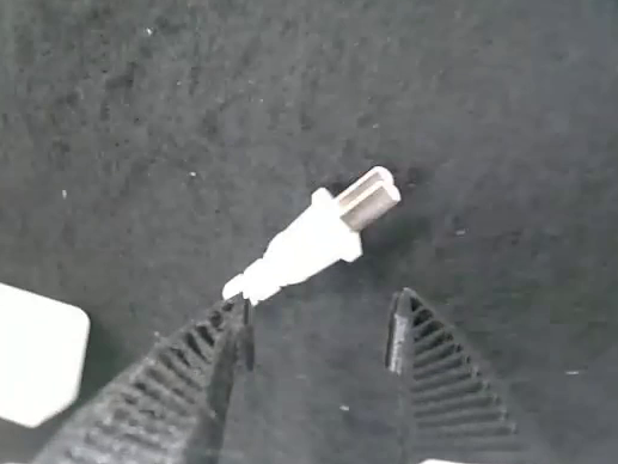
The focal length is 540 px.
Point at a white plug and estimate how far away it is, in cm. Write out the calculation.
Location: (320, 238)
Edge pixels: (264, 299), (388, 171)
Span in the image = √((388 − 264)² + (299 − 171)²) = 178 px
Physical span ≈ 4.8 cm
Distance from the camera = focal length × physical span / span in the image = 540 × 4.8 / 178 = 14.6 cm
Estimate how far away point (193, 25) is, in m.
0.146
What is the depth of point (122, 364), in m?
0.161
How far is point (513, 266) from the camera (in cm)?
13.8
